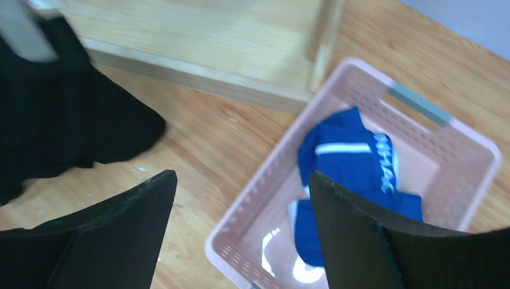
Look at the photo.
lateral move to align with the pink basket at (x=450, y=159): right 271 mm
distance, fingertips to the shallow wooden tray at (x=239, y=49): 319 mm
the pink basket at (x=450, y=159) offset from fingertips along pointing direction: 124 mm
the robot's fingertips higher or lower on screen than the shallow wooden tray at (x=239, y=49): lower
